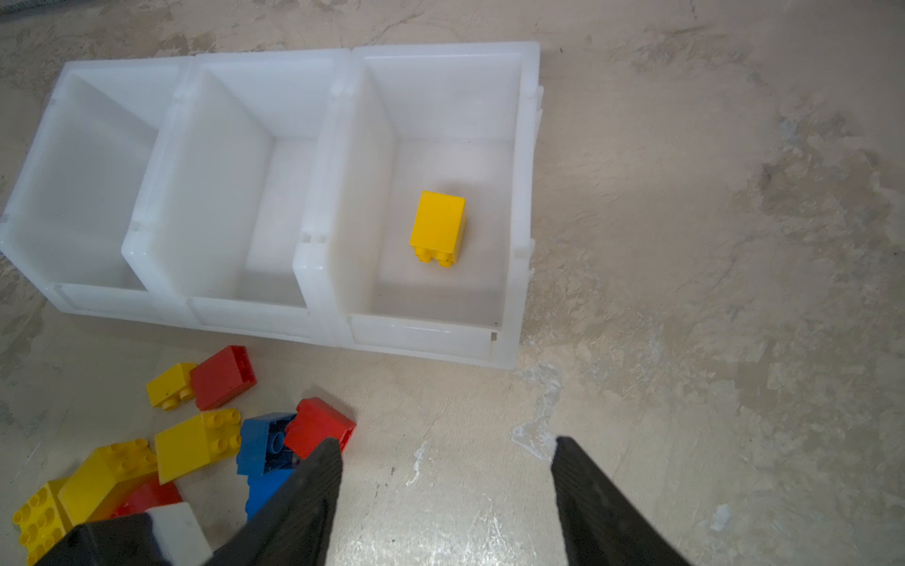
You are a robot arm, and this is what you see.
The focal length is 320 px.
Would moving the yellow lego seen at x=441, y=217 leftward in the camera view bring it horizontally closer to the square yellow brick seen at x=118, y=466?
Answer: Yes.
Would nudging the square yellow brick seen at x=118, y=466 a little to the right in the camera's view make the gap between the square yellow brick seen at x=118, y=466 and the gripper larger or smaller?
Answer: Smaller.
